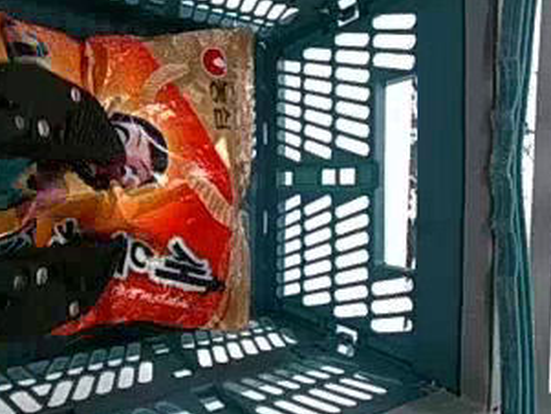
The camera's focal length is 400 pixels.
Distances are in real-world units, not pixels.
The vector from pixel (504, 145) to pixel (526, 328) has a length of 71 mm.
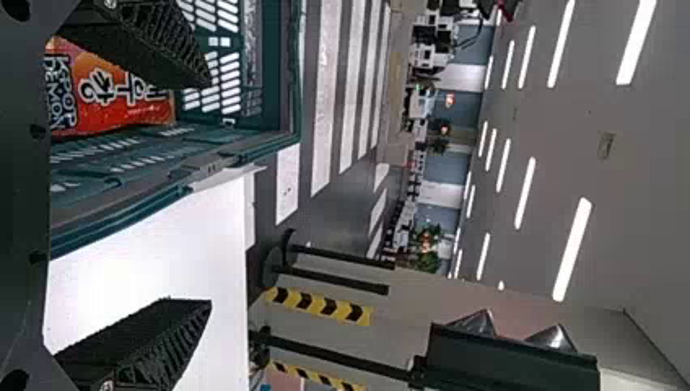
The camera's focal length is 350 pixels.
The vector from the orange bag seen at (122, 101) to pixel (240, 333) has a length of 507 mm.
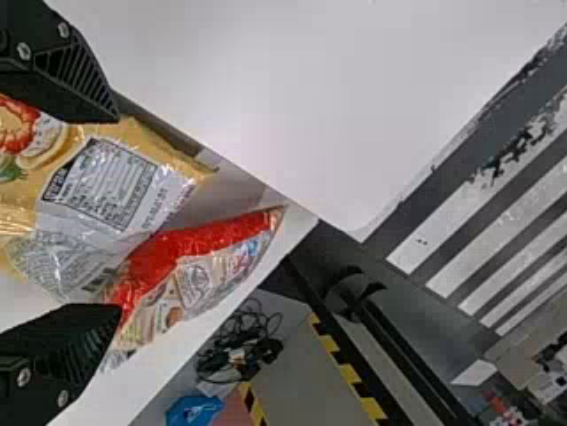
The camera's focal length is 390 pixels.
The vector from pixel (479, 382) to the yellow bag seen at (147, 151) has a length of 8272 mm.
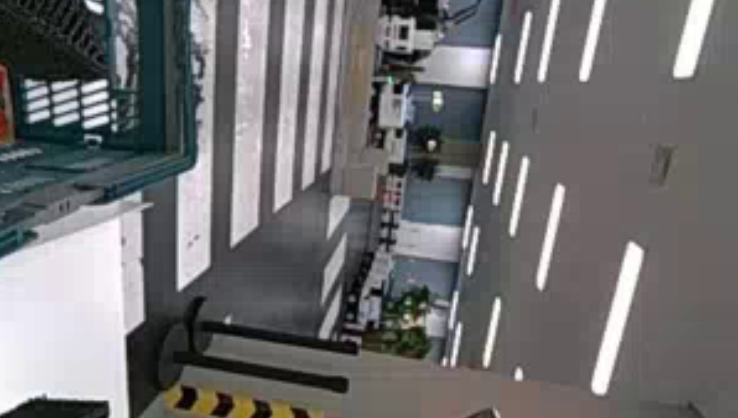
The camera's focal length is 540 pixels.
The vector from pixel (501, 317) to the crate seen at (186, 82) has a length of 8446 mm.
